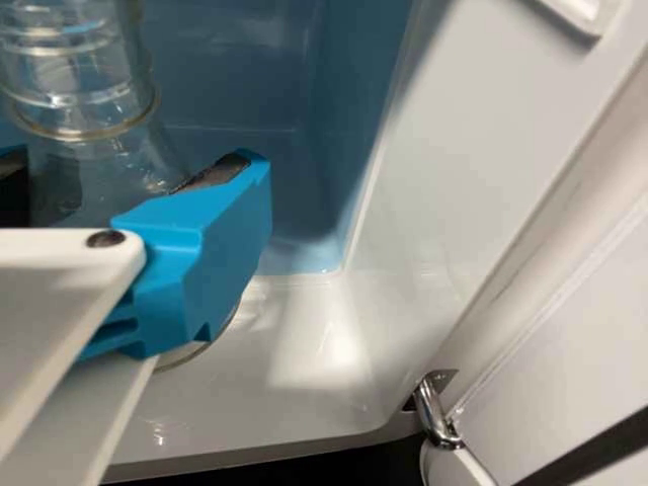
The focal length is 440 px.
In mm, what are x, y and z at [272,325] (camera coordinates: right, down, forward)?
(-22, 38, 205)

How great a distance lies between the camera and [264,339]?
20.0cm

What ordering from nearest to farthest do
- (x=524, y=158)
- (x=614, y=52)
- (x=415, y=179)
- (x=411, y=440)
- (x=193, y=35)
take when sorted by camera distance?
(x=614, y=52) < (x=524, y=158) < (x=415, y=179) < (x=411, y=440) < (x=193, y=35)

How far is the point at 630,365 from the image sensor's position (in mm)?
97

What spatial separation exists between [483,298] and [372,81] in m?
0.10

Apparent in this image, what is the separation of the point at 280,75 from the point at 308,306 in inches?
5.98

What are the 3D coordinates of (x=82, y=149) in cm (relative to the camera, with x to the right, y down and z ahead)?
(-5.9, -2.3, 11.1)

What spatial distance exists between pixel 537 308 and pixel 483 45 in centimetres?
6.6

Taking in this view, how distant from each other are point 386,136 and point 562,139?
84mm

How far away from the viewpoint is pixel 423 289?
14.4 cm

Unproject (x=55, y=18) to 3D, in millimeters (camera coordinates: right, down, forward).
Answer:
(-54, -46, 91)

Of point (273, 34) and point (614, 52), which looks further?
point (273, 34)

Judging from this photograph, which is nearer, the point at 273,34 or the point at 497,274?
the point at 497,274

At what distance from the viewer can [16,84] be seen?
9.9 centimetres

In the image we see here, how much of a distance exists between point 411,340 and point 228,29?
20.3cm

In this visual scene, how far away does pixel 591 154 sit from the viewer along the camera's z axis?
0.271 feet

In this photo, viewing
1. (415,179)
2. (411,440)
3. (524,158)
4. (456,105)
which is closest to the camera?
(524,158)

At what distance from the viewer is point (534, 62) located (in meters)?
0.09

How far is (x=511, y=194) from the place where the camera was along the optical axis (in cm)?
9.9

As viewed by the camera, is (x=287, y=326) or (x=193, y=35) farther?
(x=193, y=35)

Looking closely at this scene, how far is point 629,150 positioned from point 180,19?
0.780ft

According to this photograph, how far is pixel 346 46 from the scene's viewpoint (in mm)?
202

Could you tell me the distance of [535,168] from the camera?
9.1 cm
